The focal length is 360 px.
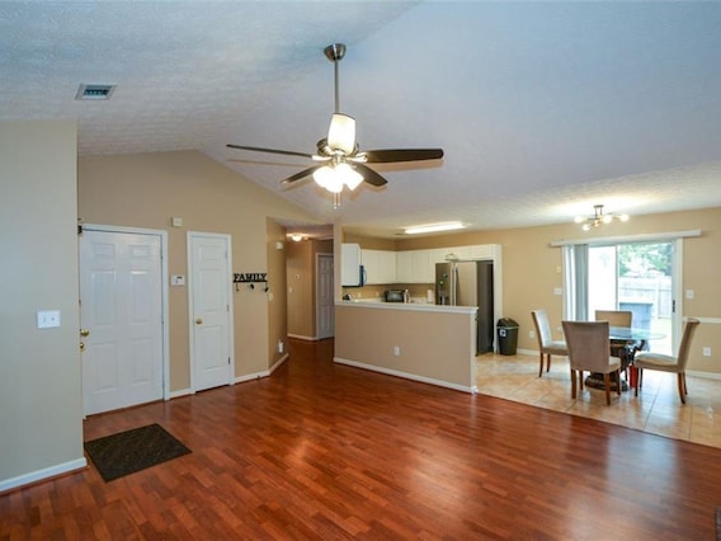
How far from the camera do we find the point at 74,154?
295 centimetres

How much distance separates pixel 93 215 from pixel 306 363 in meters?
3.66

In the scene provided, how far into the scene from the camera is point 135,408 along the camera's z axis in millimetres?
4290

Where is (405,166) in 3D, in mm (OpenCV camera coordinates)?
(514, -1163, 4070)

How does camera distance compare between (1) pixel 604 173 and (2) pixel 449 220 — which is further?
(2) pixel 449 220

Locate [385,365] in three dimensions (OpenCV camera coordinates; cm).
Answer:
(39, 144, 553)

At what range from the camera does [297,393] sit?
468 cm

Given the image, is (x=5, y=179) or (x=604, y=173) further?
(x=604, y=173)

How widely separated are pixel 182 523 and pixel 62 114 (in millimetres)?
2985

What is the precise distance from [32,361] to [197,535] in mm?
1838

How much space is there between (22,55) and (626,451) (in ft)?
15.9

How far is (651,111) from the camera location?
2.55 meters

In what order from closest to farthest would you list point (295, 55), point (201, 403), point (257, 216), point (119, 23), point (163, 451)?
point (119, 23), point (295, 55), point (163, 451), point (201, 403), point (257, 216)

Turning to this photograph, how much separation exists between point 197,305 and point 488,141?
13.1 feet

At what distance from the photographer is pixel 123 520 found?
7.60ft

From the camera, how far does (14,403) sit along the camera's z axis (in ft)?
8.98

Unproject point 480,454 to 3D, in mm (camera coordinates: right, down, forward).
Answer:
(994, 1513, 2954)

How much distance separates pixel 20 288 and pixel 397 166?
3436 millimetres

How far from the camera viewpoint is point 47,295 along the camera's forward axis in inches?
112

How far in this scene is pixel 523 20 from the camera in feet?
6.91

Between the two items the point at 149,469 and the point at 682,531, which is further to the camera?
the point at 149,469

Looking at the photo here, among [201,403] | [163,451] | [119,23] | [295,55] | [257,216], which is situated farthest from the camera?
[257,216]

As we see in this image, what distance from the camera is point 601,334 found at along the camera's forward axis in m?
3.89
